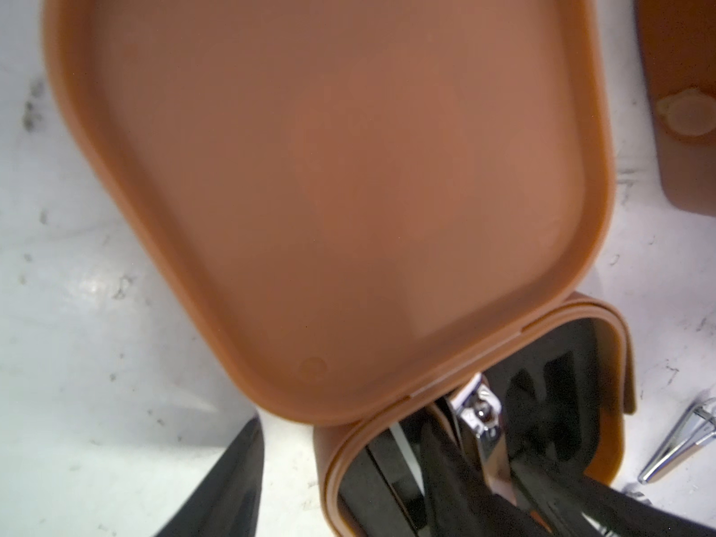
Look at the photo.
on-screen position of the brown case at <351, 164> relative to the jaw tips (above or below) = above
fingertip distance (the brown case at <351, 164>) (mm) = 77
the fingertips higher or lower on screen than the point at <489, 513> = higher
